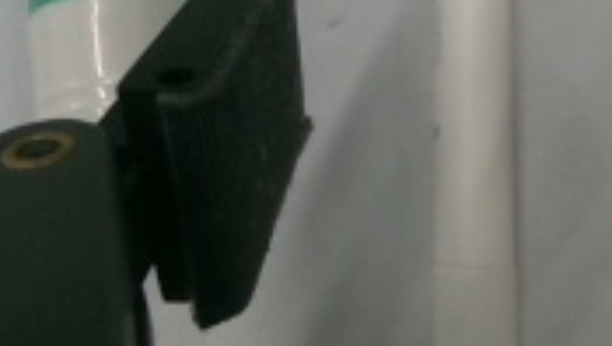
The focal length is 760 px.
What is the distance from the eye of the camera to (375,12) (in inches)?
5.02

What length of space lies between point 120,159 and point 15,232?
1.5cm

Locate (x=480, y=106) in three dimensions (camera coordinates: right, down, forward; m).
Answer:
(0.027, -0.010, 0.113)

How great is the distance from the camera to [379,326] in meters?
0.123

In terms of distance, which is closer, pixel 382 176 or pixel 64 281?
pixel 64 281

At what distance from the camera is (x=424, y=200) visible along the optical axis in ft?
0.404

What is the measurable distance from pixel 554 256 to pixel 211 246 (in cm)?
5.9

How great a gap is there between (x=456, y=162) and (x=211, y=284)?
1.71 inches

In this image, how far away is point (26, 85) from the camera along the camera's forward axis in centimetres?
14.3

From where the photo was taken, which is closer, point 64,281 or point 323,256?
point 64,281

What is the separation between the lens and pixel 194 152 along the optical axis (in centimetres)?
7.9

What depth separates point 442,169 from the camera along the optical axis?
0.377 feet

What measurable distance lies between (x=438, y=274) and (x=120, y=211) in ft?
0.185

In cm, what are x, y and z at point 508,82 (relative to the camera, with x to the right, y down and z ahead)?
(3.2, -1.4, 11.5)

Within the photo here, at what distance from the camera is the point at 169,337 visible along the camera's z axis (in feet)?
0.433

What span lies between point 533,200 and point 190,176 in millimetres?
61

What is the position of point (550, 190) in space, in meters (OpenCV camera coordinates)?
(0.039, 0.003, 0.118)

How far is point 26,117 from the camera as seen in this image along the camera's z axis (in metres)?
0.142

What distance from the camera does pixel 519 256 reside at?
0.118 meters
